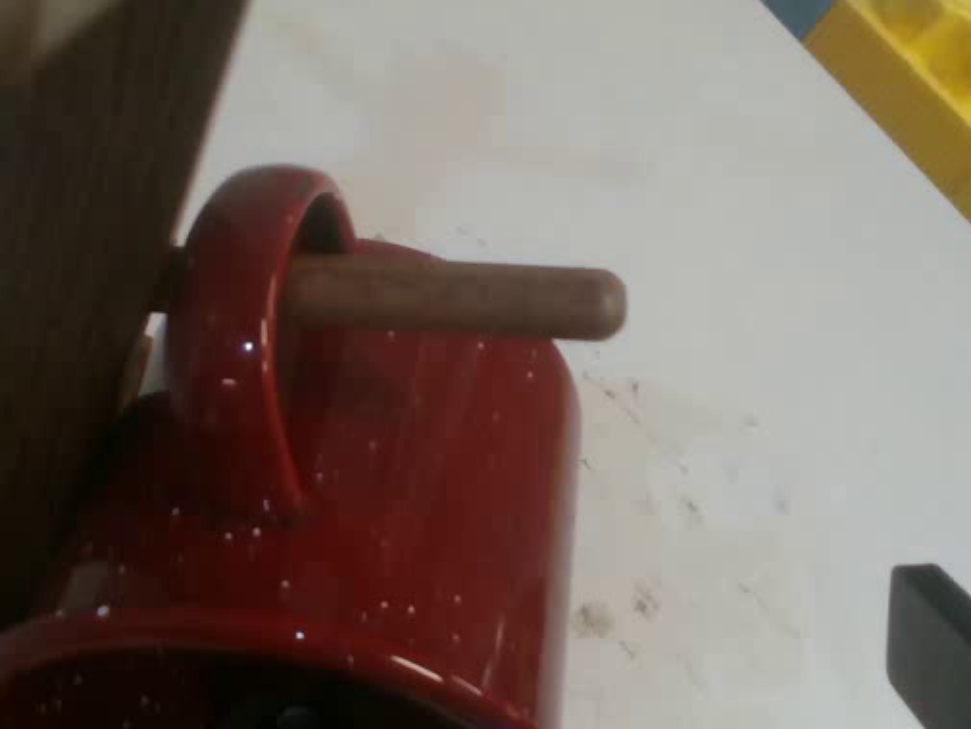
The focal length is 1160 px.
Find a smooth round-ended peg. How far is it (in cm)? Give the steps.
Position in the image: (454, 304)
Endpoints: (285, 287), (625, 304)
Apparent size = √((625 - 285)² + (304 - 287)²) = 340 px
Actual size ≈ 4.3 cm
Depth = focal length × actual size / apparent size = 1160 × 4.3 / 340 = 14.7 cm
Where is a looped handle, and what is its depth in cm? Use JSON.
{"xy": [233, 327], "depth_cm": 14.7}
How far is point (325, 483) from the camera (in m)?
0.165
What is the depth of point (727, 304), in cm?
41.9
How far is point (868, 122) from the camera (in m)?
0.523
